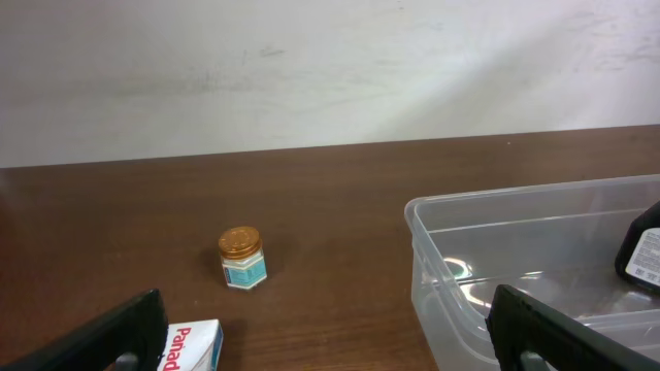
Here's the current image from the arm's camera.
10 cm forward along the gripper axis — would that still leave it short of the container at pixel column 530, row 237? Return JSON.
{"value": true}

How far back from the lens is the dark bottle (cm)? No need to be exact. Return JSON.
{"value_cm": 30}

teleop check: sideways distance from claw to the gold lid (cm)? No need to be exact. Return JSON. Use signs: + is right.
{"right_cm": -8}

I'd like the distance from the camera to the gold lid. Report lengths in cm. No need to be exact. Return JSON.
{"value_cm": 31}

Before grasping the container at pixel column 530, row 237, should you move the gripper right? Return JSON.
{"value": true}

